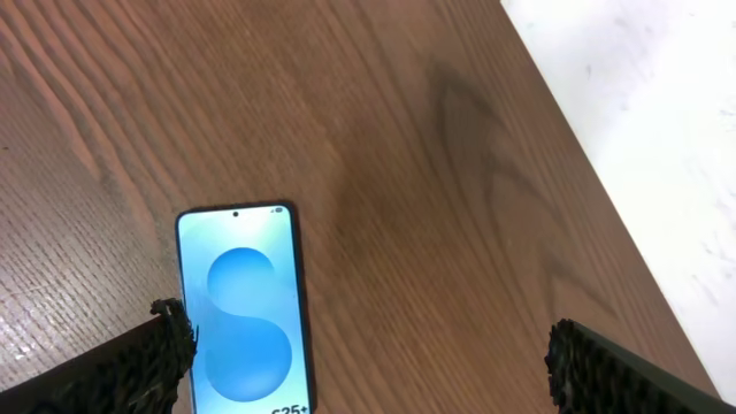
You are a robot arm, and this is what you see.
Operator: whats the distance gripper tips -> the phone seen at x=245, y=311
Robot: The separation between the fingertips and the phone seen at x=245, y=311 measures 176 millimeters.
